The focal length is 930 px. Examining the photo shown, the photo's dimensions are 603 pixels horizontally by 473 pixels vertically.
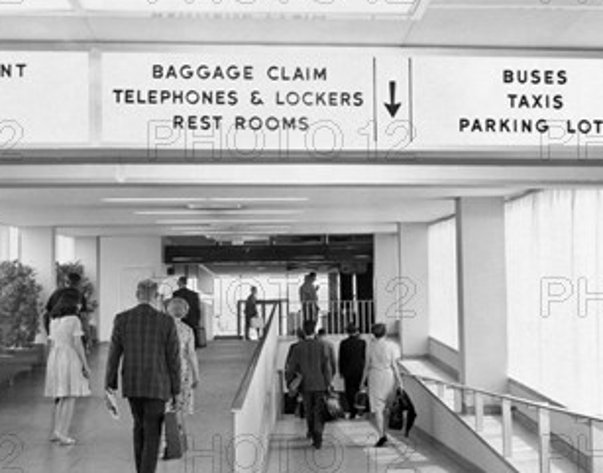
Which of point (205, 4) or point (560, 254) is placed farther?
point (560, 254)

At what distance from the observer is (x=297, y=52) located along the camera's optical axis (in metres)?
3.85

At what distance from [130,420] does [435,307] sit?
9.44 metres

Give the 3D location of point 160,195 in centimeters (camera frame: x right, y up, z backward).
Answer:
(-167, 48, -1117)

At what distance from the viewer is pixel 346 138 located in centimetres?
374

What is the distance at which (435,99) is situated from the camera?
3820mm

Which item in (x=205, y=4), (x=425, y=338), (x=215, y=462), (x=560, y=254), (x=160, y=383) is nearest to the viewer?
(x=205, y=4)

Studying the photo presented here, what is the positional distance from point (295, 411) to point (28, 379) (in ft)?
15.2

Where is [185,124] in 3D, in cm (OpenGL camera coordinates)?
(-46, 44, -373)

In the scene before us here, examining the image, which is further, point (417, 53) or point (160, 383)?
point (160, 383)

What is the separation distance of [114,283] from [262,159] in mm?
18301

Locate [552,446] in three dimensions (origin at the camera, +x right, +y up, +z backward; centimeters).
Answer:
(182, -152, -665)

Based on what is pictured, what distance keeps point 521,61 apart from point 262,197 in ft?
25.9

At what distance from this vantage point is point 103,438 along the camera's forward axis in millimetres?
9854

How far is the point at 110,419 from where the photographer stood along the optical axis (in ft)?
36.7

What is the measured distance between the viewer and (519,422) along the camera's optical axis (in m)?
7.66

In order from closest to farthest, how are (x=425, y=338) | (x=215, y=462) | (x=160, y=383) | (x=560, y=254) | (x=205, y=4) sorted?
(x=205, y=4)
(x=160, y=383)
(x=215, y=462)
(x=560, y=254)
(x=425, y=338)

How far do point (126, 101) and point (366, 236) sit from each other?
2127 centimetres

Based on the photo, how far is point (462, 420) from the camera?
33.0 feet

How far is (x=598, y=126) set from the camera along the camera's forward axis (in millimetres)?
3804

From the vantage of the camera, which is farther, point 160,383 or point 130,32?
point 160,383

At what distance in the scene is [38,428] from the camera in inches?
416

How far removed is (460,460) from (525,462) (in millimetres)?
2720
